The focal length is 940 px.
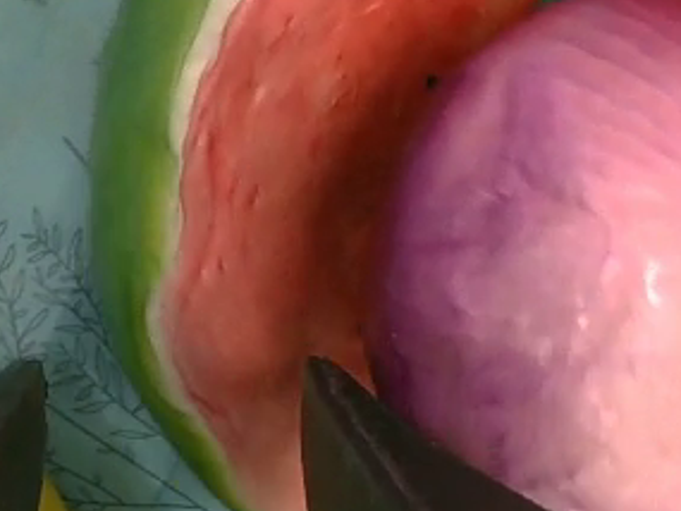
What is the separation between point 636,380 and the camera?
11.1 centimetres

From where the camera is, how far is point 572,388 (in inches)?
4.35

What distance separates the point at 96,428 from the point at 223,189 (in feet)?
0.277

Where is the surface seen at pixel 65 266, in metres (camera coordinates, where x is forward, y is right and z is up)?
(0.181, -0.055, -0.002)

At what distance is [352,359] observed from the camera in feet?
0.491

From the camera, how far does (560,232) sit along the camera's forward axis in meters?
0.112

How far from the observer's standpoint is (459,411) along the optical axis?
4.57 inches

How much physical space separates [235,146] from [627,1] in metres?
0.053

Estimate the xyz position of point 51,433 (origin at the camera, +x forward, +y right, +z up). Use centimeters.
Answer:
(19.0, -6.0, -3.7)

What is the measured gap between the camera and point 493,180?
116mm

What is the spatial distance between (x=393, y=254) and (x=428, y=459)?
29mm

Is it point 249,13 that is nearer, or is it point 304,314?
point 249,13

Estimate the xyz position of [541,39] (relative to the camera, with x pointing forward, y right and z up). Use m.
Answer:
(0.122, 0.024, 0.027)

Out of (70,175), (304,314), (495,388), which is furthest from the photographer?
(70,175)

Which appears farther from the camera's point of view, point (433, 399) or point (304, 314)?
point (304, 314)

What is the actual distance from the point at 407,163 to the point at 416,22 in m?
0.026

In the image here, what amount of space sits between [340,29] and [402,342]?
0.045 meters

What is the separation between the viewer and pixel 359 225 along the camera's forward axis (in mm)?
145

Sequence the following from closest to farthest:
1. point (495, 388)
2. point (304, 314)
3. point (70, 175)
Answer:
1. point (495, 388)
2. point (304, 314)
3. point (70, 175)

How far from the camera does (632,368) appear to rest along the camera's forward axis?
110 mm

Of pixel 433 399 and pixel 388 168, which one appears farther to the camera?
pixel 388 168

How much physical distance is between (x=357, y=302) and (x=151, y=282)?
0.115ft

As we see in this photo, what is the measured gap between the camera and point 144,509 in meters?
0.196
